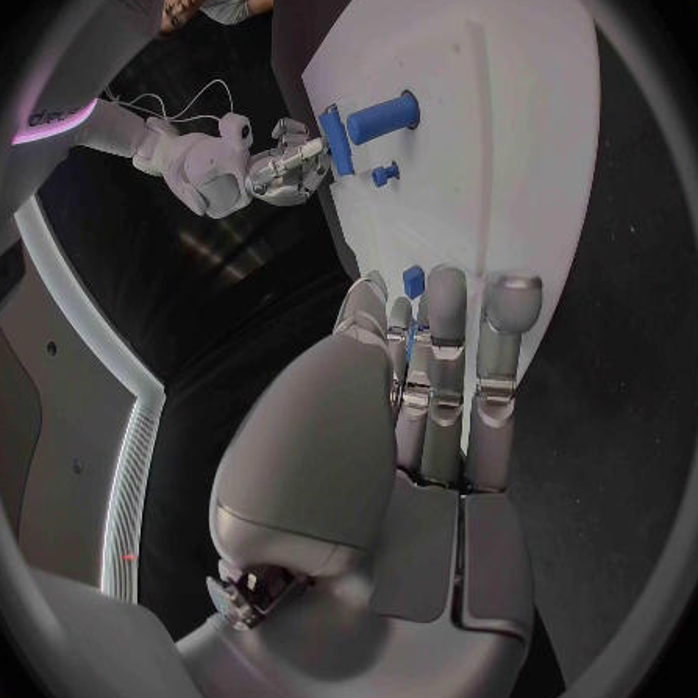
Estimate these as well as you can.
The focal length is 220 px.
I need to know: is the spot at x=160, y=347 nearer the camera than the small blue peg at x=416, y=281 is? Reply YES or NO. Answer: NO.
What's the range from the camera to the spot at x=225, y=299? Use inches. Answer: Somewhere near 37.3 in.
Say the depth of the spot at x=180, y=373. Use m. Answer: 1.148 m or so.
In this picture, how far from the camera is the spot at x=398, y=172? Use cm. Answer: I'd estimate 14.6 cm.
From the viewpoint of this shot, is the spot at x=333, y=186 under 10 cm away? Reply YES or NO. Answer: NO.
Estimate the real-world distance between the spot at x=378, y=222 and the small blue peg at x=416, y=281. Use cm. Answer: My estimate is 9.5 cm.
